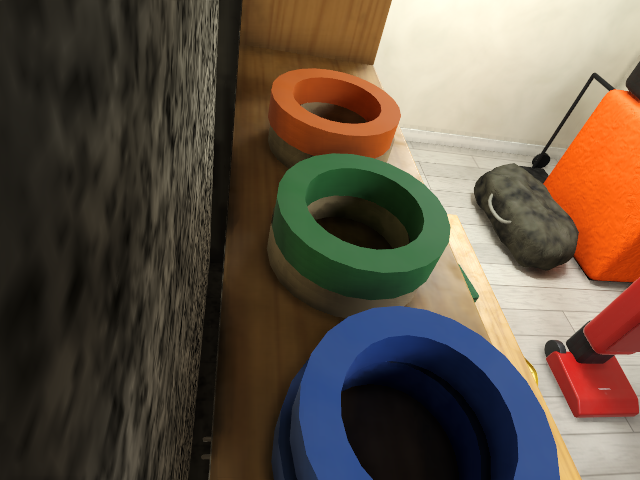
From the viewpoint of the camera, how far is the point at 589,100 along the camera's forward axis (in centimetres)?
305.2

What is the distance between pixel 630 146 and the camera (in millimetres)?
2197

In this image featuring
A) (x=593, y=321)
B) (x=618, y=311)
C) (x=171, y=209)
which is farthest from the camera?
(x=593, y=321)

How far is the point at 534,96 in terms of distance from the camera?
9.795ft

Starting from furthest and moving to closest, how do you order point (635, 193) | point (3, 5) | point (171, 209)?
point (635, 193) → point (171, 209) → point (3, 5)

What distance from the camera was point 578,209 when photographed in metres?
2.494

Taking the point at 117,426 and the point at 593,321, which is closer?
the point at 117,426

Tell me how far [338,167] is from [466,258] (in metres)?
0.784

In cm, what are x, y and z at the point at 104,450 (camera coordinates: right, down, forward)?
(-12.5, 12.2, 25.6)

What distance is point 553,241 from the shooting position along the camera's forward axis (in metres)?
2.244

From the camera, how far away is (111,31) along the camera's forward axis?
0.212 metres

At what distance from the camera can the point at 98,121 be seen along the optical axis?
202 millimetres

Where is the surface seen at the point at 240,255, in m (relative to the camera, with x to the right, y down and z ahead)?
(-0.052, 0.010, 0.288)

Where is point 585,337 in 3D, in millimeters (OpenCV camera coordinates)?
(1115, 410, 1853)

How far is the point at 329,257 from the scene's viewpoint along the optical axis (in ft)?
0.772

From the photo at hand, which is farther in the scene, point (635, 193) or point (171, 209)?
point (635, 193)

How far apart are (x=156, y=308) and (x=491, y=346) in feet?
1.054

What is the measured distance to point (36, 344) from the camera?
150mm

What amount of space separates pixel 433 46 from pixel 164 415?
2678 millimetres

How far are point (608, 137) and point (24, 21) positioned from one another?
2769 mm

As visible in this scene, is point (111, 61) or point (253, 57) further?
point (253, 57)

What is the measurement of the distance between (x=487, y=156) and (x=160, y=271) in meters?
3.147

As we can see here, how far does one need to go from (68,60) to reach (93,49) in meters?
0.032
